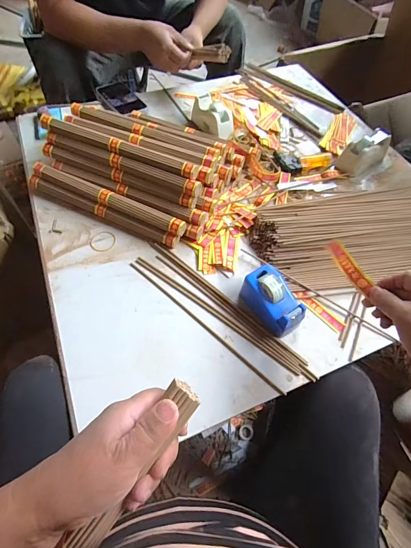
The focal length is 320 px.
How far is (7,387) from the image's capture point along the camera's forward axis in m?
0.440

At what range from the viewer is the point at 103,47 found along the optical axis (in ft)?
2.664

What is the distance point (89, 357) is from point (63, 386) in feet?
0.160

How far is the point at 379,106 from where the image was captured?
0.860m

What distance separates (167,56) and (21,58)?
1.607 meters

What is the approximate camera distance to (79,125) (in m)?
0.615

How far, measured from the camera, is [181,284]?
0.522m

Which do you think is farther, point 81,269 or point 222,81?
point 222,81

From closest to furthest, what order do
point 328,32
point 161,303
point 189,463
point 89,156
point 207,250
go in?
1. point 161,303
2. point 207,250
3. point 89,156
4. point 189,463
5. point 328,32

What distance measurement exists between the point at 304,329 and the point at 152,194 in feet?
1.146

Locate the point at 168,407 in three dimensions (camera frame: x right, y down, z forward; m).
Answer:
(-0.026, 0.095, 0.224)

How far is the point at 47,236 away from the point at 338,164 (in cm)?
60.5

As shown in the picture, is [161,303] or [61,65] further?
[61,65]

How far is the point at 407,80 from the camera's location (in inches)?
40.81

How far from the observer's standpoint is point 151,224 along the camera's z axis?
56.5 centimetres

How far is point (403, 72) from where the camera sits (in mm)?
1039

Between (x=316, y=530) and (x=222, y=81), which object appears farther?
(x=222, y=81)

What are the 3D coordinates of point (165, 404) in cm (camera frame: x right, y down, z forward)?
(-2.9, 9.3, 22.6)

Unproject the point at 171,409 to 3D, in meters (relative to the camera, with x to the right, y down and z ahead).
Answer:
(-0.024, 0.096, 0.224)

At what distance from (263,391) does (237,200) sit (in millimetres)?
362

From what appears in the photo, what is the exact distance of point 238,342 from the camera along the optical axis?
0.470 metres

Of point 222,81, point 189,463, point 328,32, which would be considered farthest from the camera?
point 328,32

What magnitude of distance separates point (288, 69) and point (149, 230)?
28.80 inches
